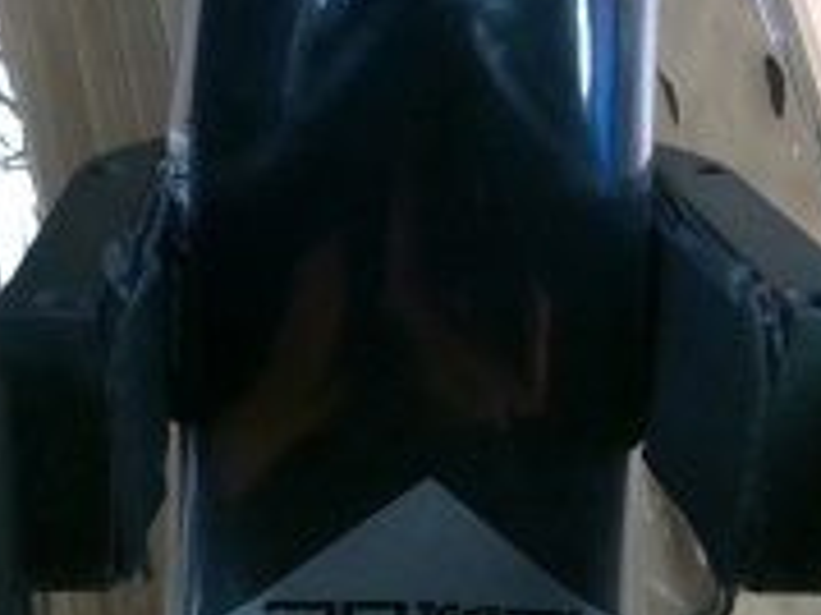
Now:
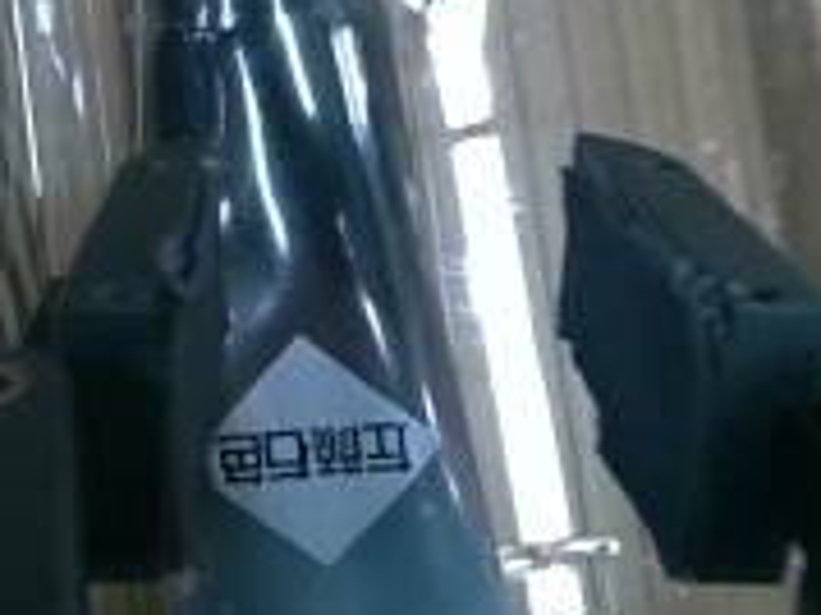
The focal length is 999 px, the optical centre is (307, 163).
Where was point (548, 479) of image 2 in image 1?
hidden
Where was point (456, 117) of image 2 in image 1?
hidden
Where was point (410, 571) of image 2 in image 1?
out of view
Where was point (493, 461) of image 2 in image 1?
hidden
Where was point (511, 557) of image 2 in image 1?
hidden
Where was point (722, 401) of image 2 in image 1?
on the gripper
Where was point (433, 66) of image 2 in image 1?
hidden
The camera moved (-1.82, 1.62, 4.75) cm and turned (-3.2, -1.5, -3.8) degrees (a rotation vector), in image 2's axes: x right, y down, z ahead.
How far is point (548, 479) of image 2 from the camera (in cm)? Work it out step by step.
Same point in image 1: hidden, so can't triangulate
Depth ≈ 18.1 cm
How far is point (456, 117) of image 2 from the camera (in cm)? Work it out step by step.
Same point in image 1: hidden, so can't triangulate
Depth ≈ 18.4 cm
